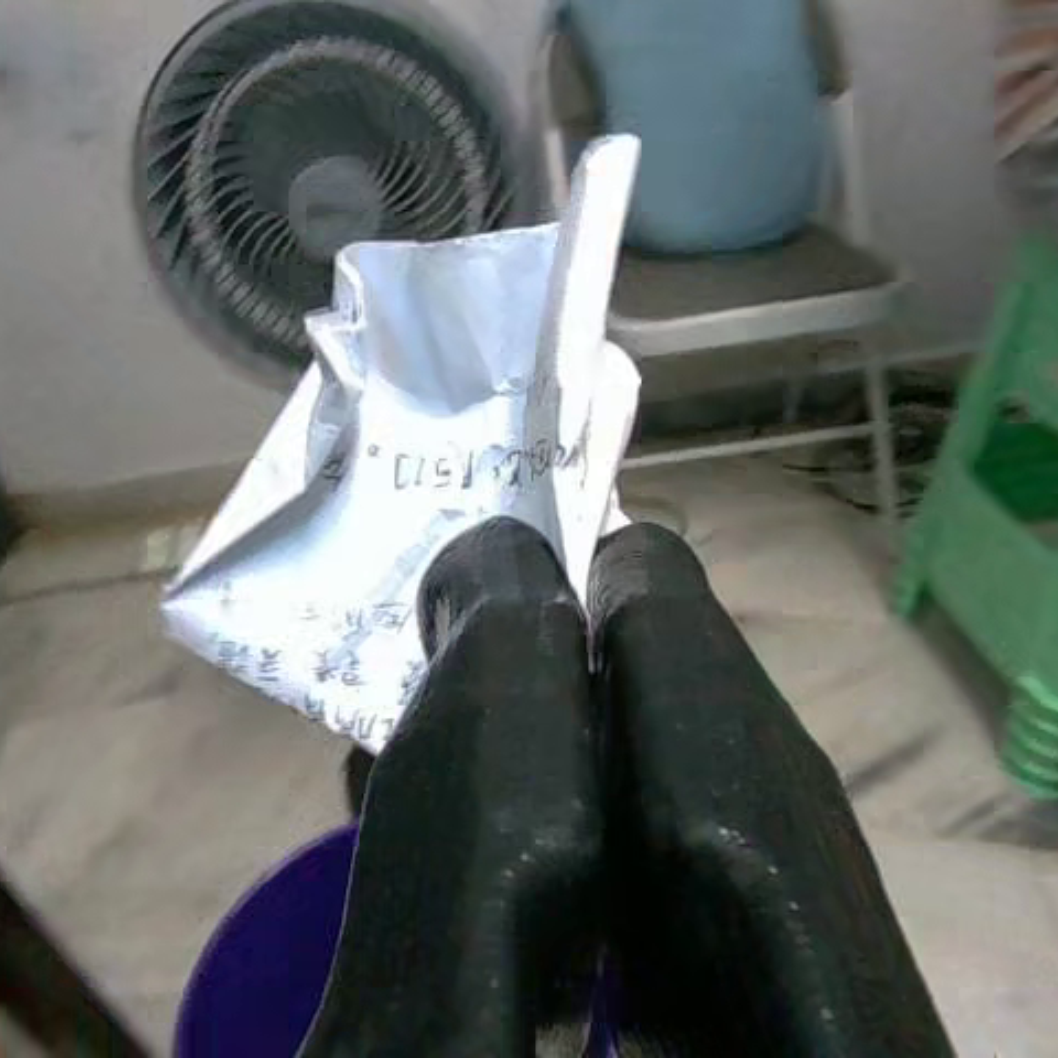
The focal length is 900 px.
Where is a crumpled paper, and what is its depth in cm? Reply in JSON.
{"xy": [424, 505], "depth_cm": 12.6}
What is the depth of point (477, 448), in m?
0.13
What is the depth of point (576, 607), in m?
0.08
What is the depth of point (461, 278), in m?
0.12
